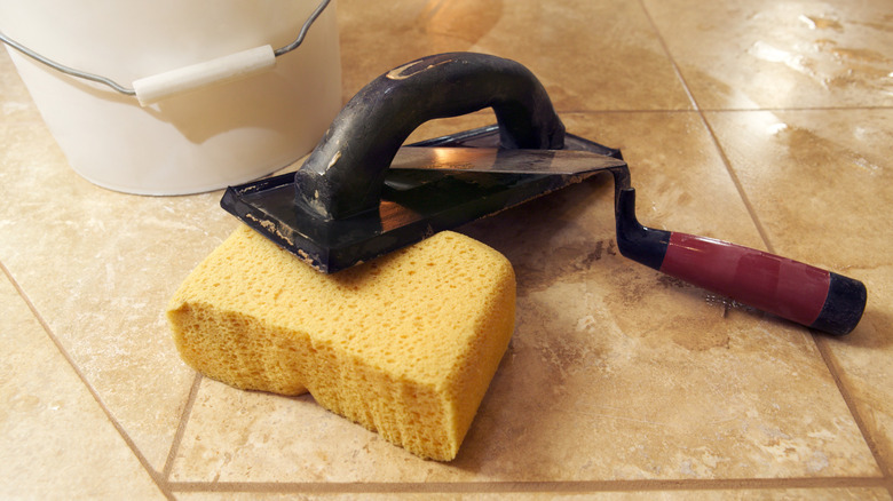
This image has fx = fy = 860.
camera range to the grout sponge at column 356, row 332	413 mm.
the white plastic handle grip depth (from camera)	519 mm.
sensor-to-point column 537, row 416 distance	444 mm.
